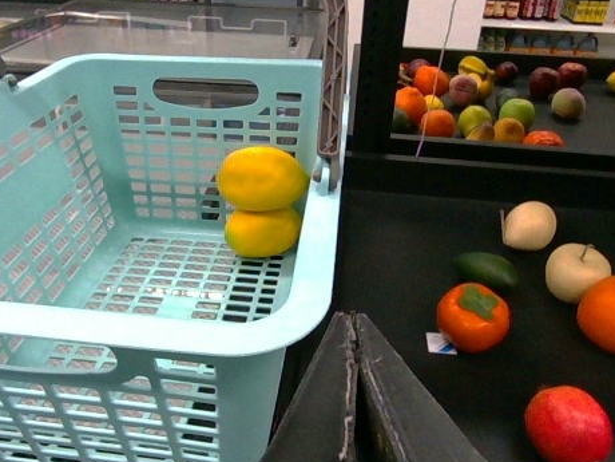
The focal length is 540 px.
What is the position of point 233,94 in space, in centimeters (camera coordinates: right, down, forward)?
(-7.7, -14.0, 54.5)

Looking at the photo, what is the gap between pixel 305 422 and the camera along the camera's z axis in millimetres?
72

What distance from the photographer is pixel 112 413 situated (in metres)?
0.253

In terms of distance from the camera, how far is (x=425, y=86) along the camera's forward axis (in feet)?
4.734

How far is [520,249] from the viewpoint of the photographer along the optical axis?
2.850 feet

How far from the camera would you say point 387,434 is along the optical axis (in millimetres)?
71

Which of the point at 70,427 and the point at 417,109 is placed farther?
the point at 417,109

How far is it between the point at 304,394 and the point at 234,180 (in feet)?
1.392

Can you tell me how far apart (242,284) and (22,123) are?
236 millimetres

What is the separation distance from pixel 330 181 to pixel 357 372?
21.1 cm

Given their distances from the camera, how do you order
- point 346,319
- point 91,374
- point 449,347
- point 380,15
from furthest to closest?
point 380,15, point 449,347, point 91,374, point 346,319

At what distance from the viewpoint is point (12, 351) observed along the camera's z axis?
41.1 cm

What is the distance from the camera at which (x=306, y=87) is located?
50.5 centimetres

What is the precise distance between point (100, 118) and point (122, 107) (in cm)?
2.4

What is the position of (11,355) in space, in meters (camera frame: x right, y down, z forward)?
(-0.230, 0.097, 0.410)

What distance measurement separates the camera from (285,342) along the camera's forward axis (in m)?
0.195

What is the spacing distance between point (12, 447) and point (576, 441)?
1.563ft

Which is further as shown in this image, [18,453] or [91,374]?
[18,453]

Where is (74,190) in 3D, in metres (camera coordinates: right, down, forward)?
(-0.221, -0.038, 0.499)

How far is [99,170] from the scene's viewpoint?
1.785 feet

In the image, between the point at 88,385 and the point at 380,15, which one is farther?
the point at 380,15

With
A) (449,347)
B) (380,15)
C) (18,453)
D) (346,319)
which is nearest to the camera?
(346,319)

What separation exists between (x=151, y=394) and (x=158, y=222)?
368mm
